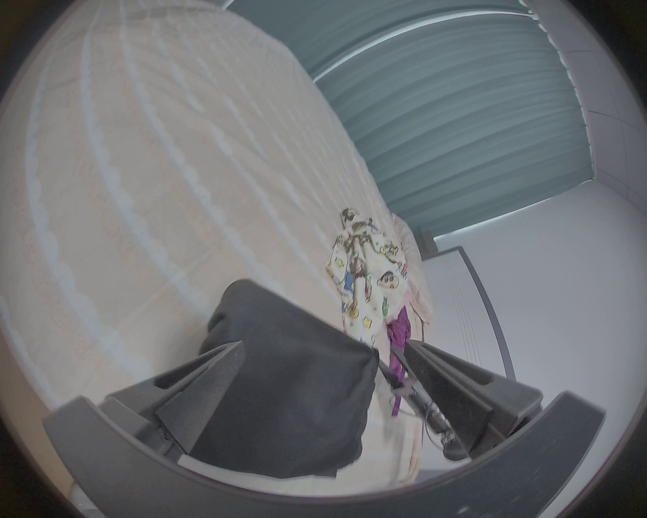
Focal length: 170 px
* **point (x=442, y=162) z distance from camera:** 1153 mm
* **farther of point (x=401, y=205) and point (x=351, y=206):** Point (x=401, y=205)
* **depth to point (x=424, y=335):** 864 mm
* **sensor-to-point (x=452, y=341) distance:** 741 mm
